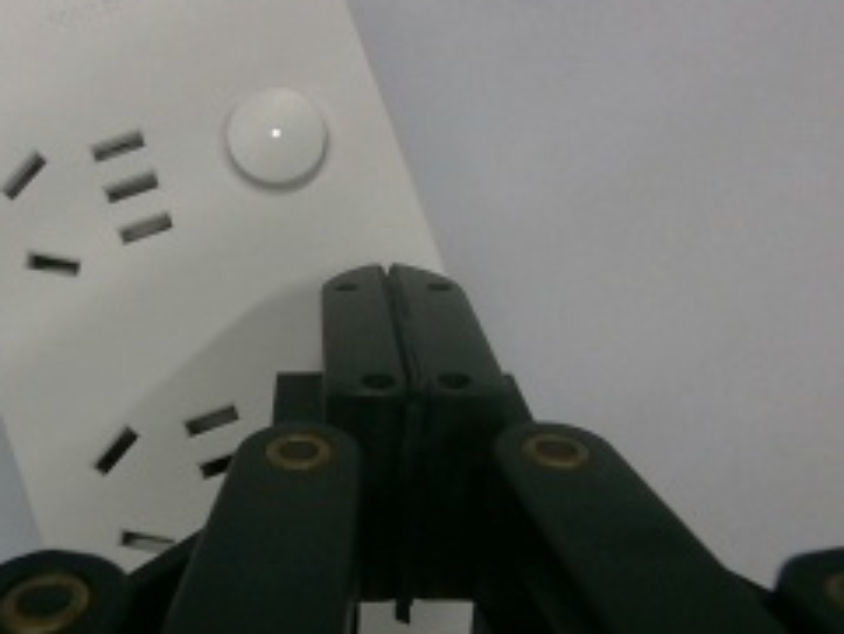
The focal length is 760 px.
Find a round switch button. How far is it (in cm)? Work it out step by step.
Pixel: (278, 131)
Edges: (229, 136), (327, 136)
Apparent size = 327 - 229 = 98 px
Real size ≈ 1.4 cm
Distance = focal length × real size / apparent size = 760 × 1.4 / 98 = 10.9 cm
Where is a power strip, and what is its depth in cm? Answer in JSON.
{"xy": [148, 120], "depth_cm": 11.3}
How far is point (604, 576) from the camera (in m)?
0.060
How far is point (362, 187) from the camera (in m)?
0.113
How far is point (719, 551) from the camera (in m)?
0.140
